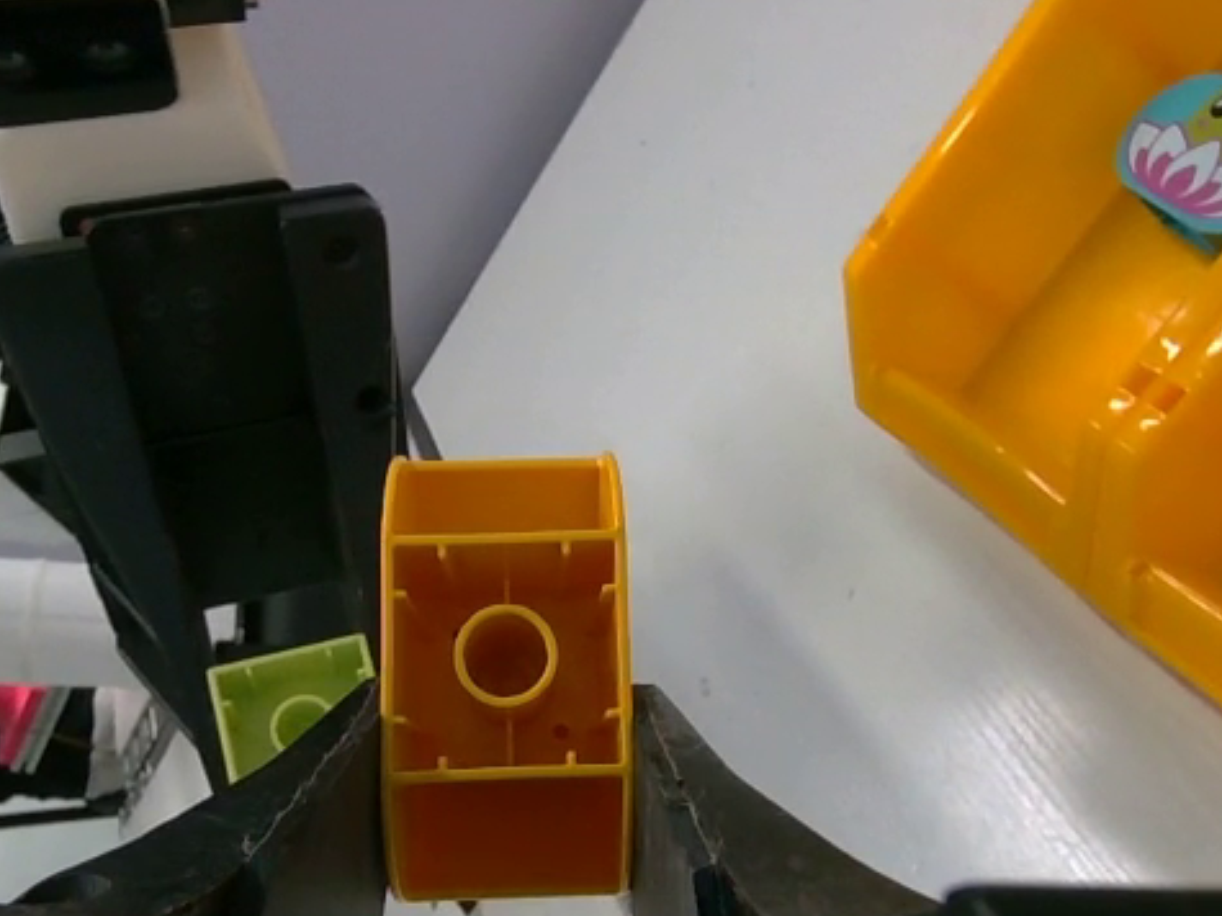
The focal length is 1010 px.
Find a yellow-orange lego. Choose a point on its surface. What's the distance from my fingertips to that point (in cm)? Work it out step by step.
Where the fingertips would meet: at (514, 704), depth ~ 14.9 cm
Yellow-orange lego: at (505, 551), depth ~ 13.3 cm
Ahead = object depth - fingertip depth = 13.3 - 14.9 = -1.6 cm
Right of the fingertips ~ -0.1 cm
Down from the fingertips ~ -2.2 cm
Straight-line distance = sqrt(ahead**2 + right**2 + down**2) = sqrt((-1.6)**2 + (-0.1)**2 + (-2.2)**2) = 2.7 cm
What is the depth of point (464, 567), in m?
0.135
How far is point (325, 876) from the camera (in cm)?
9.7
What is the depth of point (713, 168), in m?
0.542
